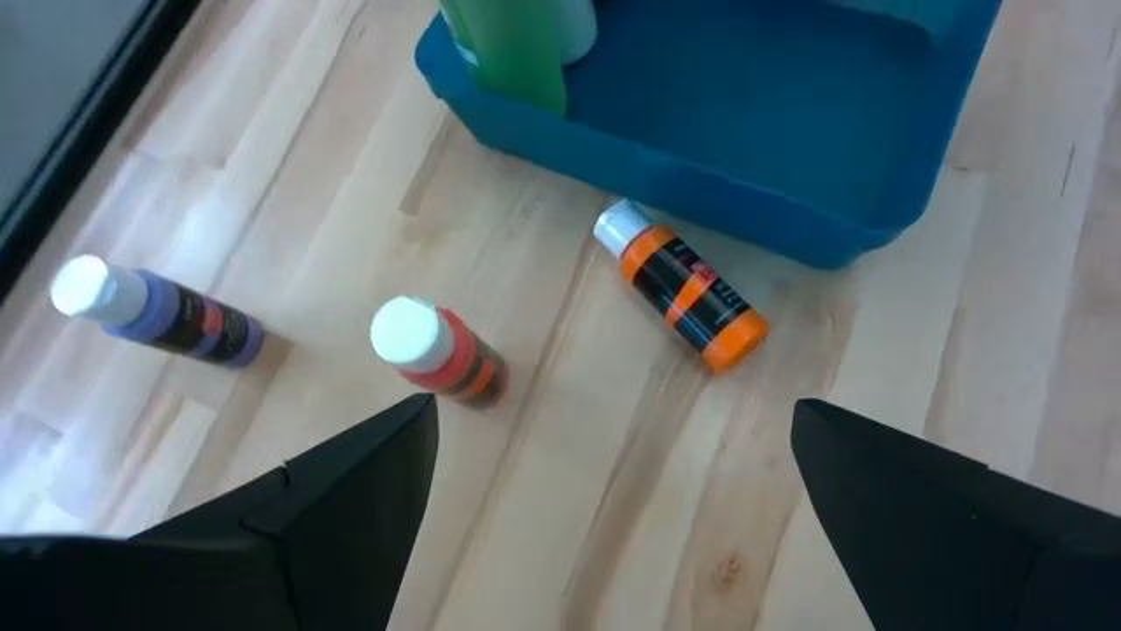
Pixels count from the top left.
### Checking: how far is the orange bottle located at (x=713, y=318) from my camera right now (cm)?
~26.4 centimeters

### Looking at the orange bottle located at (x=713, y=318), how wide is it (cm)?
~3.1 centimeters

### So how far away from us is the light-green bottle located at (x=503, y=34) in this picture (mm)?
~261 millimeters

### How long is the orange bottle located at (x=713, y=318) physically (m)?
~0.102 meters

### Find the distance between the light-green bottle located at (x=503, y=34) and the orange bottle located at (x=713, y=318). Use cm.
~16.4 centimeters

